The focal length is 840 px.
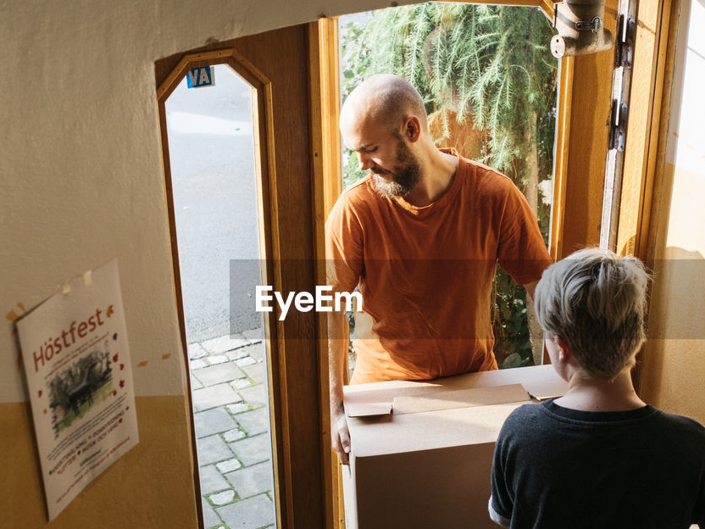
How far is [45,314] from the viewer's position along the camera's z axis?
1283mm

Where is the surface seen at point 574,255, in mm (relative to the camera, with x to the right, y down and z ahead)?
(409, -16, 1537)

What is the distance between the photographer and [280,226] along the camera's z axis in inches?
81.8

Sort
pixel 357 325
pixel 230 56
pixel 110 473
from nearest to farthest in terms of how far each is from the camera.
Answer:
pixel 110 473 → pixel 230 56 → pixel 357 325

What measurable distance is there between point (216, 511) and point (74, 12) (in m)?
1.41

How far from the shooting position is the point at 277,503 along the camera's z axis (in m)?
2.30

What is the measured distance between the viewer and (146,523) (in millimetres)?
1587

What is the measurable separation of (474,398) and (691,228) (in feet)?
2.63

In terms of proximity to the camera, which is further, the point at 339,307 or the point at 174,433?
the point at 339,307

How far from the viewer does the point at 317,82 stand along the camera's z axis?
2013mm

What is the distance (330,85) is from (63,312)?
1370 millimetres

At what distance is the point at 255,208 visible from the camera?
6.74 ft

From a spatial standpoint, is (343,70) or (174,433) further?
(343,70)

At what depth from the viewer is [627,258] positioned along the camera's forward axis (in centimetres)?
152

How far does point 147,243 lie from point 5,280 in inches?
12.2

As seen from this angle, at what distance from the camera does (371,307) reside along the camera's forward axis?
252 centimetres

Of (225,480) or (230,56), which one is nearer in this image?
(230,56)

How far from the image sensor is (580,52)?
2.32 m

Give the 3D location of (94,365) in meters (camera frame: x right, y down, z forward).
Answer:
(-0.43, 0.17, 1.42)

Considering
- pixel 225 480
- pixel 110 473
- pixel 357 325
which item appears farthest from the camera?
pixel 357 325

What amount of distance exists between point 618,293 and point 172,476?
0.91 meters

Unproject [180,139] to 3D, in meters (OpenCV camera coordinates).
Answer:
(-0.37, -0.27, 1.85)

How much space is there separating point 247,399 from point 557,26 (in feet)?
4.31
